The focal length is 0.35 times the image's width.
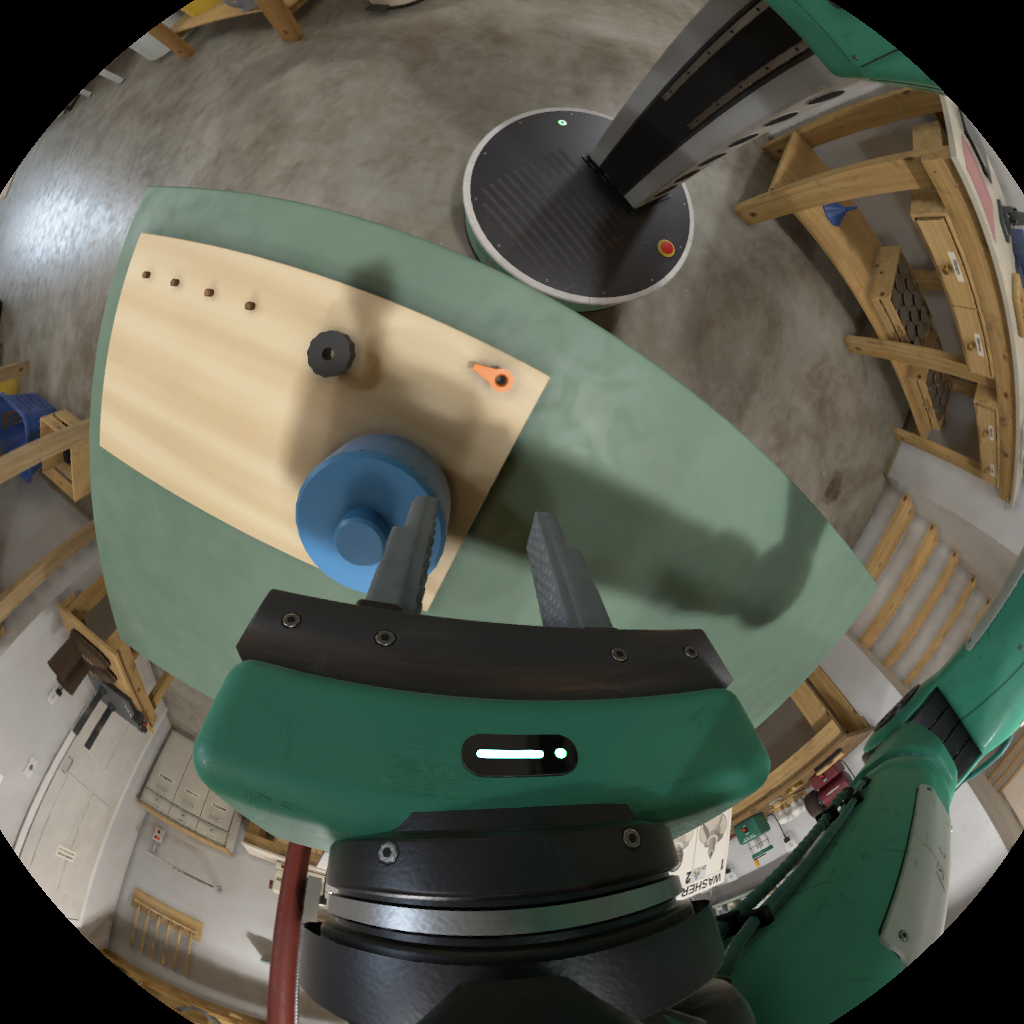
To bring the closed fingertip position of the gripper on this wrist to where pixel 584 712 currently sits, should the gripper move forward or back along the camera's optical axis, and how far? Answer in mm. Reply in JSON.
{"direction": "back", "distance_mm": 105}

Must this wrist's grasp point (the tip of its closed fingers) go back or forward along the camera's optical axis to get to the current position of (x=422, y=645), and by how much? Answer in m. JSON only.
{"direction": "back", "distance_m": 0.097}

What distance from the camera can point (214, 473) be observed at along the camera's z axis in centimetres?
22.3

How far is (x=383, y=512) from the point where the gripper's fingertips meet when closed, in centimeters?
7.2

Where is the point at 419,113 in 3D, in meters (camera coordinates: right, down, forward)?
(-0.290, -1.248, 0.611)

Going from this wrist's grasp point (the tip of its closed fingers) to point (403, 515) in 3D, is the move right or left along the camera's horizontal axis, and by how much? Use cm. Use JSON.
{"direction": "left", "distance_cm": 5.0}

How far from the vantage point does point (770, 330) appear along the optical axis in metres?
1.00

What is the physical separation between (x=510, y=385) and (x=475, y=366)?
24 mm

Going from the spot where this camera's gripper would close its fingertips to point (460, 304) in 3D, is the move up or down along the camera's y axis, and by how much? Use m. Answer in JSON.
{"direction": "up", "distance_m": 0.139}

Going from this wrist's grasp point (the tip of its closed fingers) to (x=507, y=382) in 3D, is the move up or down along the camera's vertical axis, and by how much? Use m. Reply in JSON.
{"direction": "up", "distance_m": 0.083}

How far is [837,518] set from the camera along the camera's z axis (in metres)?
1.41

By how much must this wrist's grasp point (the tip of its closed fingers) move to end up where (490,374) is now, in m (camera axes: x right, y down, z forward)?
(0.000, -0.087, 0.041)

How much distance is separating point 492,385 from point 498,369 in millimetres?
10

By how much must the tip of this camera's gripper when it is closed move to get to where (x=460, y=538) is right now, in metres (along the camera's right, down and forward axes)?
(-0.025, 0.015, 0.103)

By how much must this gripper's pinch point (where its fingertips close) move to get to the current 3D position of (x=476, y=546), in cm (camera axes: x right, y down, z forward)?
(-1.5, 2.2, 11.7)

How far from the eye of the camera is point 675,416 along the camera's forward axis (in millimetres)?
252

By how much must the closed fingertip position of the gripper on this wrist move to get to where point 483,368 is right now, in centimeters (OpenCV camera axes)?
(-0.4, -9.0, 3.9)

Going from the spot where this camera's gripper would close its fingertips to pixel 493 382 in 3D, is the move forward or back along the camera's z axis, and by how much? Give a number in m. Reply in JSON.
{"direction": "forward", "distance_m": 0.044}

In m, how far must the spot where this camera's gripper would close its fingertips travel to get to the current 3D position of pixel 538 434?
0.11
